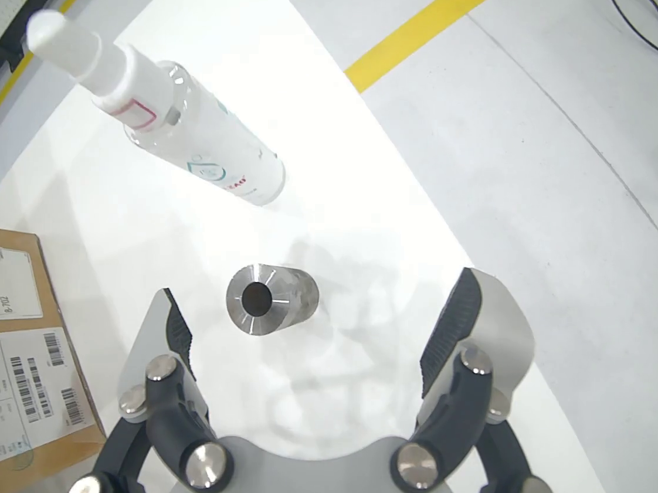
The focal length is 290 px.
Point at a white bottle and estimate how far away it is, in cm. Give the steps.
Position in the image: (193, 138)
Opposite edges: (127, 137), (186, 70)
Size in the image = √((186 − 127)² + (137 − 70)²) = 89 px
Physical size ≈ 3.8 cm
Depth = focal length × physical size / size in the image = 290 × 3.8 / 89 = 12.4 cm
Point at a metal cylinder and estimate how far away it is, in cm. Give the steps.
Position in the image: (270, 301)
Opposite edges: (272, 265), (272, 331)
Size in the image = 331 − 265 = 66 px
Physical size ≈ 3.3 cm
Depth = focal length × physical size / size in the image = 290 × 3.3 / 66 = 14.5 cm
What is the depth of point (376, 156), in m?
0.18
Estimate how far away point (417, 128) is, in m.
0.78
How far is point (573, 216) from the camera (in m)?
0.65
